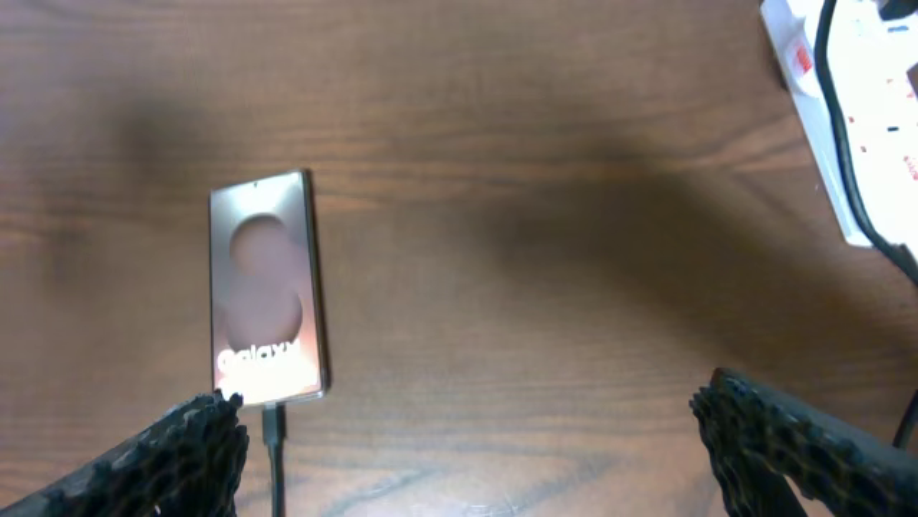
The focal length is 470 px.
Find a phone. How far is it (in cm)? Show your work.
Position in the image: (266, 308)
Opposite edges: (254, 182), (271, 402)
Size in pixels = √((271 - 254)² + (402 - 182)²) = 221 px
Physical size ≈ 16.4 cm
Depth = focal length · physical size / size in pixels = 470 · 16.4 / 221 = 34.9 cm
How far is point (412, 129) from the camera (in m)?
0.363
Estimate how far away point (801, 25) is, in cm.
31.6
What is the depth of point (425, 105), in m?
0.369
